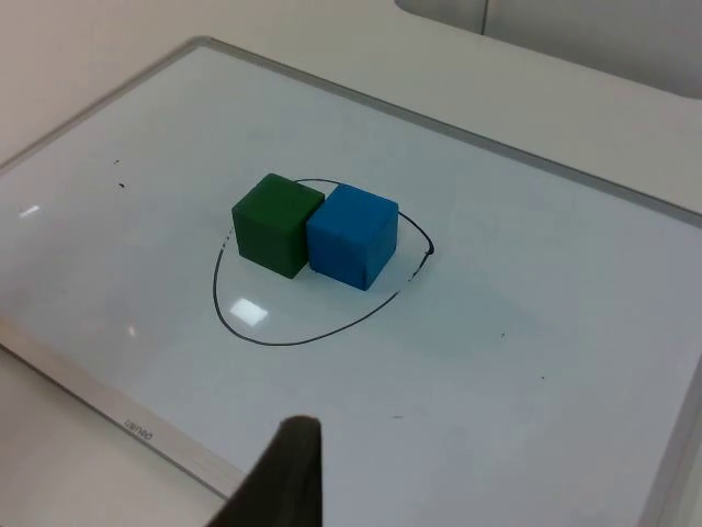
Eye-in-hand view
Input: Say the depth of the blue cube @ 352,234. Reply in plain English.
Output: The blue cube @ 352,234 is at a depth of 46.0 centimetres.
Input: Tell me how far into the scene the point at 284,504 sits, measured from the camera. Reply in plain English.
Output: The point at 284,504 is at a depth of 8.5 centimetres.
Input: Between the point at 314,411 and the point at 19,210, which is at greater depth? Reply in plain English.
Output: Of the two, the point at 314,411 and the point at 19,210, the farther is the point at 19,210.
Input: What's the camera's distance to the point at 453,447? Reply in plain English.
Output: The camera is separated from the point at 453,447 by 41.4 centimetres.
Input: Say the depth of the point at 195,208. Reply in plain English.
Output: The distance from the camera to the point at 195,208 is 55.9 centimetres.
Input: Please report the distance between the lens and the point at 606,380. Reply in plain English.
Output: The camera is separated from the point at 606,380 by 44.8 centimetres.
